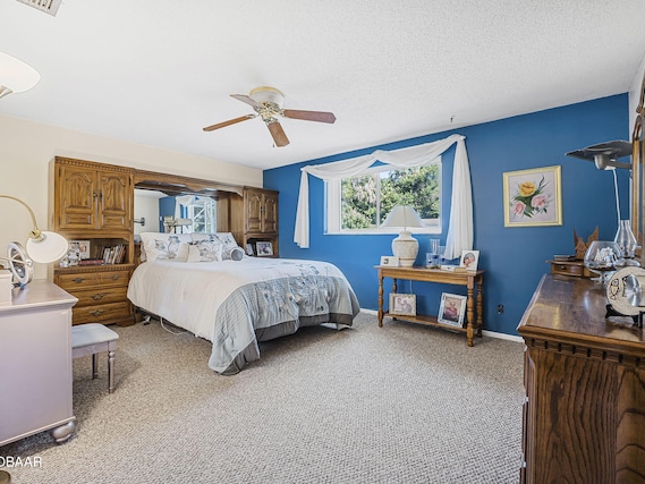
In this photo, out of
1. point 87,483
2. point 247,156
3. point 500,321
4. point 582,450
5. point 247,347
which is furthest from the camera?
point 247,156

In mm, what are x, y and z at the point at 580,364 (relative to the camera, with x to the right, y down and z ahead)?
(685, 325, 876)

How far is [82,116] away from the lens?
3151mm

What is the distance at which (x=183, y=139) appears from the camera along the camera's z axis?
3.96 metres

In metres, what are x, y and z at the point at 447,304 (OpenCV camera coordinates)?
(1.34, 0.67, 3.51)

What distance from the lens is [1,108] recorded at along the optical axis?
3.00 metres

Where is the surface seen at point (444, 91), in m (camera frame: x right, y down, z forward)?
(1.01, -1.25, 2.69)

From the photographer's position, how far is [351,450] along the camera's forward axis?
1.60 meters

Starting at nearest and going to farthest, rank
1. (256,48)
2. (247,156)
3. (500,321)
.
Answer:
1. (256,48)
2. (500,321)
3. (247,156)

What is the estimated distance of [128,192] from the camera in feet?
12.3

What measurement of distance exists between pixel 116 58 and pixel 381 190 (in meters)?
3.19

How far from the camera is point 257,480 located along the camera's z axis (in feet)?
4.57

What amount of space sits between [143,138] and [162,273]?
5.72ft

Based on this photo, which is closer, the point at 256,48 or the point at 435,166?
the point at 256,48

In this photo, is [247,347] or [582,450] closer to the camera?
[582,450]

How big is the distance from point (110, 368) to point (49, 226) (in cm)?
230

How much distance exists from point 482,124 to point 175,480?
3882 mm

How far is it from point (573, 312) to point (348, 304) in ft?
8.29

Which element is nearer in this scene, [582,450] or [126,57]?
[582,450]

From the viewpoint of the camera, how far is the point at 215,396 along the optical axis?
82.5 inches

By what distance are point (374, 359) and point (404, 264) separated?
4.32 ft

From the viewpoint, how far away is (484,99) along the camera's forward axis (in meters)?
2.86

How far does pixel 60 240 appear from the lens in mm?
1596
